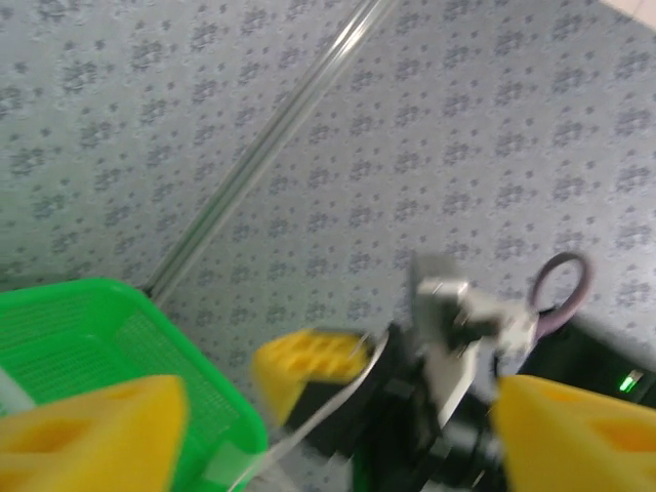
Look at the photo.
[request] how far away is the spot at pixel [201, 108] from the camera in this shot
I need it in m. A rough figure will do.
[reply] 0.65 m
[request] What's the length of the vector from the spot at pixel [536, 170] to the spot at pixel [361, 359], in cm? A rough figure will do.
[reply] 56 cm
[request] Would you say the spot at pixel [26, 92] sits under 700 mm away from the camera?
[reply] Yep
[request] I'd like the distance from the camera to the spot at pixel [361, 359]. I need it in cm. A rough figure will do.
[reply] 23 cm
